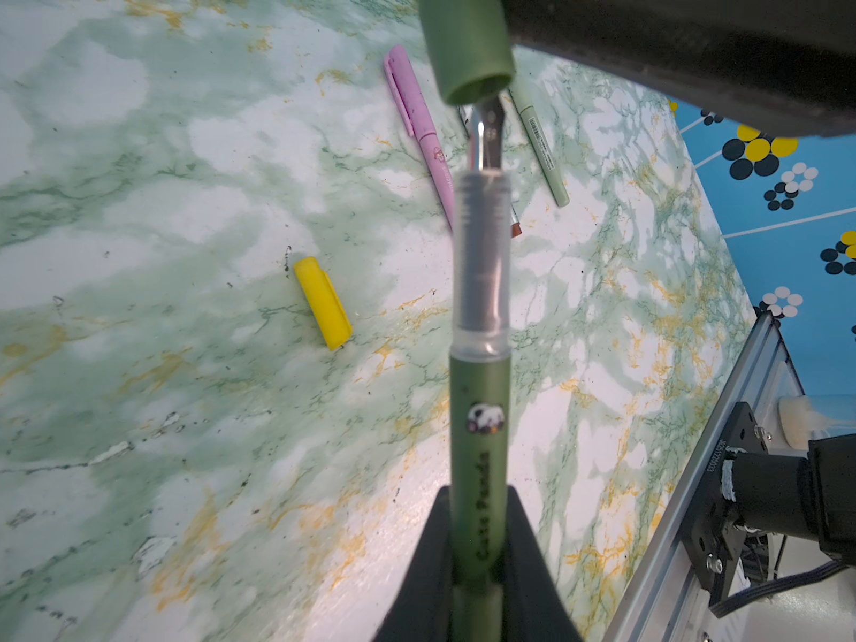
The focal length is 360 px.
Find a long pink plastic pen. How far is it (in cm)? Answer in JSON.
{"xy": [404, 85], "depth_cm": 22.3}
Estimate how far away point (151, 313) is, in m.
0.14
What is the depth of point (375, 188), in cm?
20.6
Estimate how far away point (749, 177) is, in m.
0.52
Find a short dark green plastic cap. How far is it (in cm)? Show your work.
Position in the image: (465, 25)
Edge pixels: (429, 55), (509, 37)
Apparent size = √((509 - 429)² + (55 - 37)²) = 82 px
True size ≈ 1.2 cm
Distance = focal length · true size / apparent size = 360 · 1.2 / 82 = 5.3 cm
